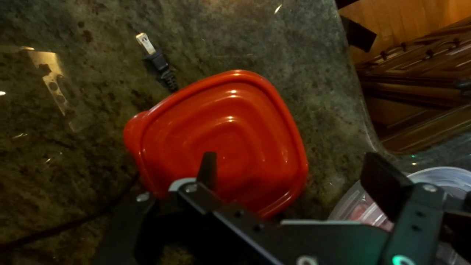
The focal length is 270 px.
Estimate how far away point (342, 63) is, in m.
0.267
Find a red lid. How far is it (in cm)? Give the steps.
Pixel: (225, 117)
Edges: (145, 186), (294, 122)
Size in pixels = sqrt((294 - 145)**2 + (186 - 122)**2) = 162 px
Real size ~ 15.9 cm
Depth = focal length * real size / size in pixels = 270 * 15.9 / 162 = 26.5 cm
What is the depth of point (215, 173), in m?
0.147
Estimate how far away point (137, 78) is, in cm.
25.5
